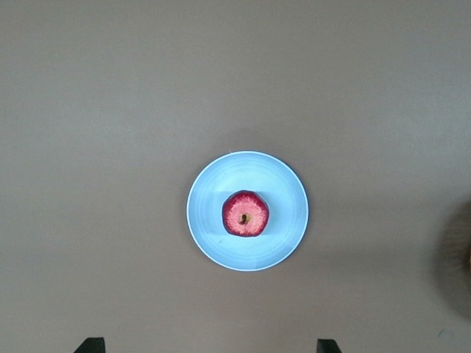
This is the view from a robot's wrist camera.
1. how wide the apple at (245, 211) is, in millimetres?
68 mm.
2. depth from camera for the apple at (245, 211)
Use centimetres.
53 cm.
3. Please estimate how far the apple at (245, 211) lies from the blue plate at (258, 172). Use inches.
4 in.
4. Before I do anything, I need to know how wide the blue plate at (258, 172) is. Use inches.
8 in.
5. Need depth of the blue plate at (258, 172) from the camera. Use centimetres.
59 cm.
